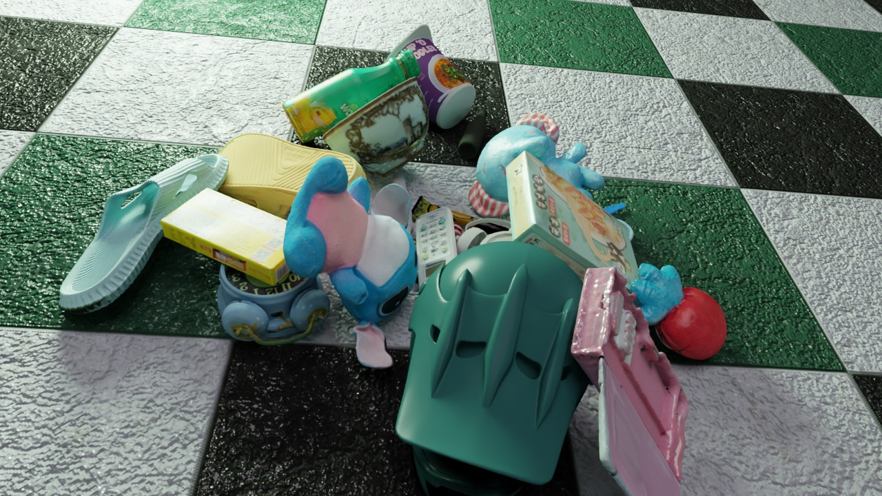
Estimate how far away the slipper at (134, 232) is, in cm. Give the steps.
Edges: (211, 153), (67, 311)
Actual size parallel to the image plane ≈ 25.0 cm
Apparent size = √((211 − 67)² + (311 − 153)²) = 214 px
Focal length ≈ 630 px
Depth = focal length × actual size / apparent size = 630 × 25.0 / 214 = 73.6 cm
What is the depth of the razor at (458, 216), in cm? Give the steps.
Edges: (413, 207), (509, 227)
Actual size parallel to the image plane ≈ 13.3 cm
Apparent size = √((509 − 413)² + (227 − 207)²) = 98 px
Depth = focal length × actual size / apparent size = 630 × 13.3 / 98 = 85.5 cm
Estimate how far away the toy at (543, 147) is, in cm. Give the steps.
Edges: (473, 184), (604, 183)
Actual size parallel to the image plane ≈ 18.1 cm
Apparent size = √((604 − 473)² + (184 − 183)²) = 131 px
Depth = focal length × actual size / apparent size = 630 × 18.1 / 131 = 87.0 cm
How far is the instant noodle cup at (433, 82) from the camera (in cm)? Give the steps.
Edges: (403, 39), (463, 118)
Actual size parallel to the image plane ≈ 16.0 cm
Apparent size = √((463 − 403)² + (118 − 39)²) = 99 px
Depth = focal length × actual size / apparent size = 630 × 16.0 / 99 = 101.8 cm
